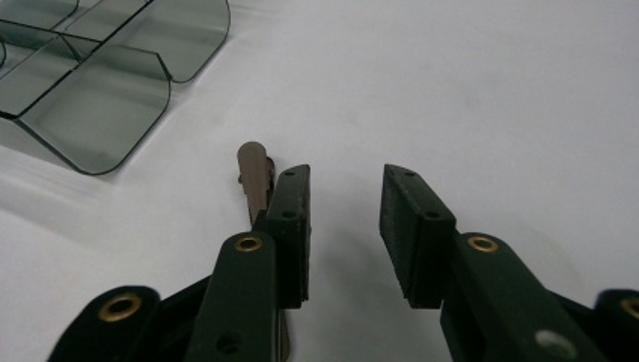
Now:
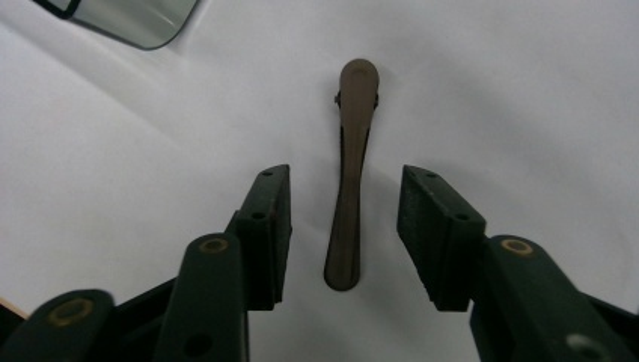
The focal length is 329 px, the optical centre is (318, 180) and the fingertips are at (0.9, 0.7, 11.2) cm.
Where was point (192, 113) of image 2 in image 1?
[116, 225]
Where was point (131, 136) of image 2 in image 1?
[50, 257]
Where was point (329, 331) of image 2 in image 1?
out of view
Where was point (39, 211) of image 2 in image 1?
out of view
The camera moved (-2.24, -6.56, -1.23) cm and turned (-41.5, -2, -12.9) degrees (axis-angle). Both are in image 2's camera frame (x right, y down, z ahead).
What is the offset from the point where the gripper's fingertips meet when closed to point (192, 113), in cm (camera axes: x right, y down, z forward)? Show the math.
Same point in image 1: (116, 225)
Lens distortion: small
Corrected for the turn = (116, 225) rotated by (41.5, 2, 12.9) degrees = (109, -98)
Parallax in y = -98 - 113 = -211 px
Pixels from centre = -98 - 180 = -278 px
Depth = (focal length * move down - pixels from centre * move ahead) / parallax = (329 * (-6.56) - (-278) * (-1.23)) / (-211) = (-2158.24 - 341.94) / (-211) = -2500.18 / (-211) = 11.8 cm
Right of the camera = (x - centre x) * depth / focal length = (192 - 318) * 11.8 / 329 = -4.5 cm
Down from the camera = (y - centre y) * depth / focal length = (113 - 180) * 11.8 / 329 = -2.4 cm
From the fingertips = (right, down, depth) - fingertips = (-4.5, -2.4, 11.8) - (0.9, 0.7, 11.2) = (-5.4, -3.1, 0.6) cm
Would the fingertips close on that exact spot? no
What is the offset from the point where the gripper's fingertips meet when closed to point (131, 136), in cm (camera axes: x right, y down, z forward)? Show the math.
Same point in image 1: (50, 257)
Lens distortion: small
Corrected for the turn = (50, 257) rotated by (41.5, 2, 12.9) degrees = (41, -70)
Parallax in y = -70 - 136 = -206 px
Pixels from centre = -70 - 180 = -250 px
Depth = (focal length * move down - pixels from centre * move ahead) / parallax = (329 * (-6.56) - (-250) * (-1.23)) / (-206) = (-2158.24 - 307.5) / (-206) = -2465.74 / (-206) = 12.0 cm
Right of the camera = (x - centre x) * depth / focal length = (131 - 318) * 12.0 / 329 = -6.8 cm
Down from the camera = (y - centre y) * depth / focal length = (136 - 180) * 12.0 / 329 = -1.6 cm
From the fingertips = (right, down, depth) - fingertips = (-6.8, -1.6, 12.0) - (0.9, 0.7, 11.2) = (-7.7, -2.3, 0.8) cm
Would the fingertips close on that exact spot? no
